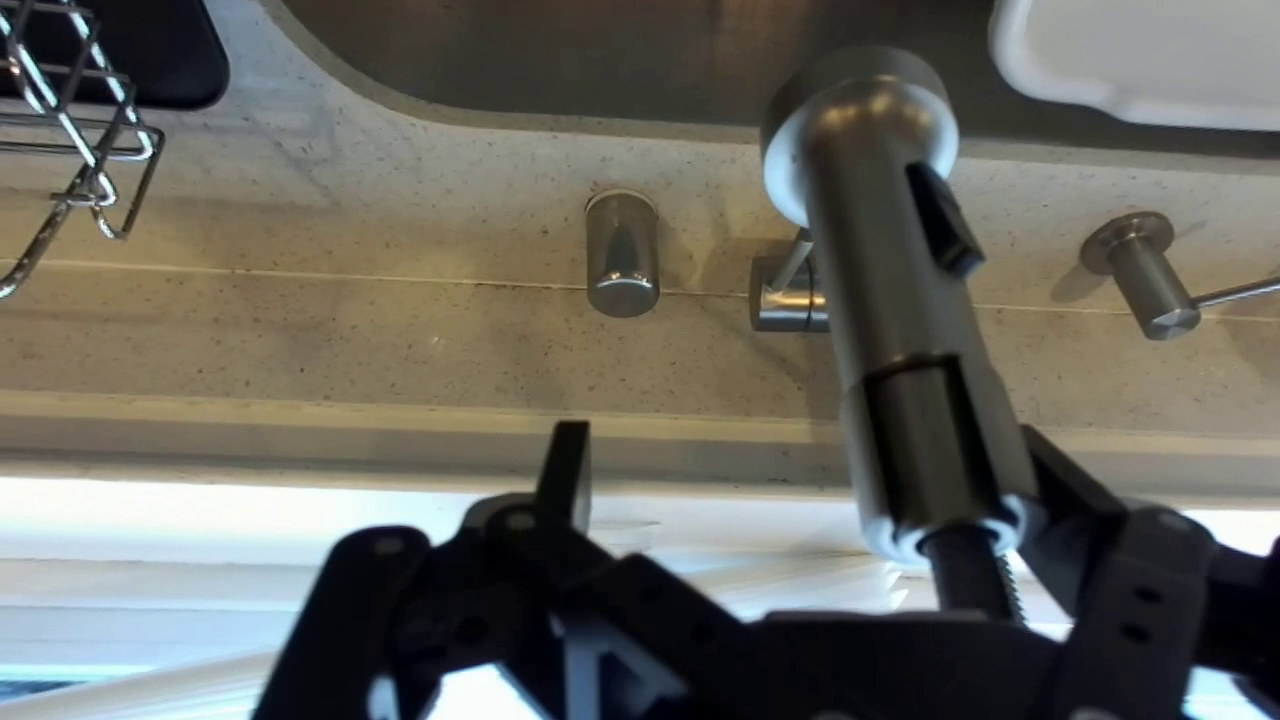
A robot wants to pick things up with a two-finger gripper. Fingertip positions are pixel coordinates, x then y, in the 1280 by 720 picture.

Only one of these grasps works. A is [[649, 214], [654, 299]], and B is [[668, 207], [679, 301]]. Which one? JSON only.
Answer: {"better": "A", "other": "slips"}

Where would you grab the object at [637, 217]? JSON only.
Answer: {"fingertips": [[570, 255], [675, 257]]}

